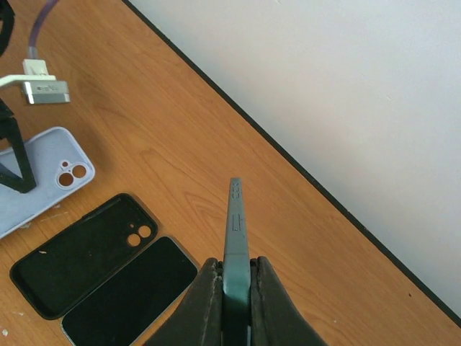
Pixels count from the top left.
object width the phone case at <66, 268> (millimeters) ... 78
